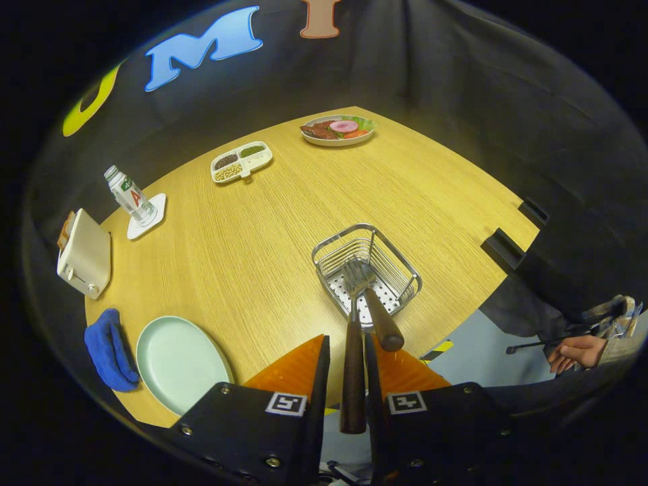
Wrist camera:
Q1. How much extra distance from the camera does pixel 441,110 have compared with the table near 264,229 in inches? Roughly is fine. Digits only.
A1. 6

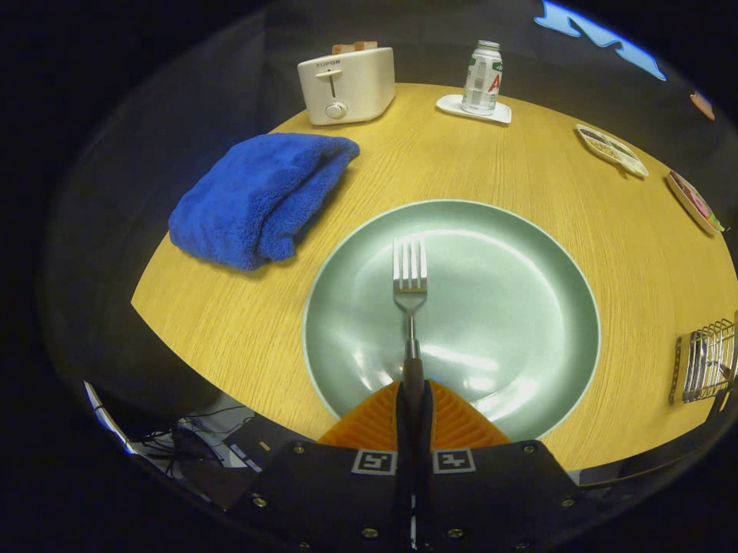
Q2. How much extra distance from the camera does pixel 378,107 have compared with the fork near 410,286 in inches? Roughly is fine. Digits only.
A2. 5

